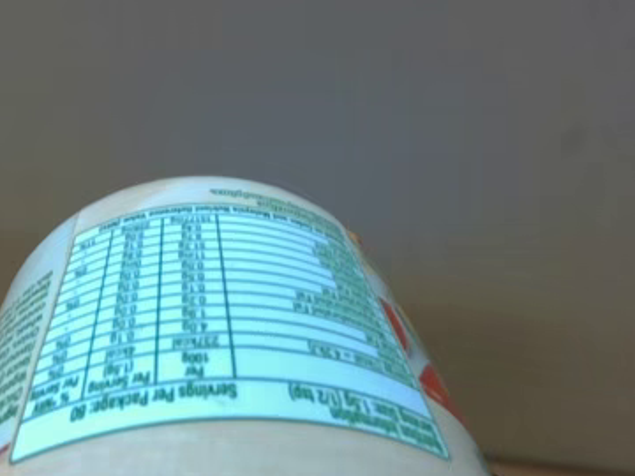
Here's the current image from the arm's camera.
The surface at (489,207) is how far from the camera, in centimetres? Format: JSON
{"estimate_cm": 23.9}
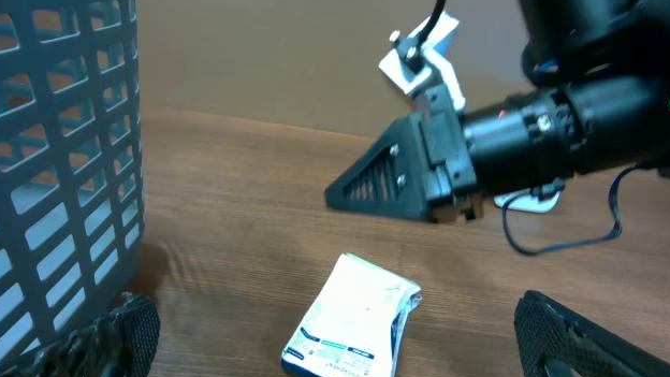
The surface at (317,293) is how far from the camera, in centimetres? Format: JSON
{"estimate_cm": 31.6}
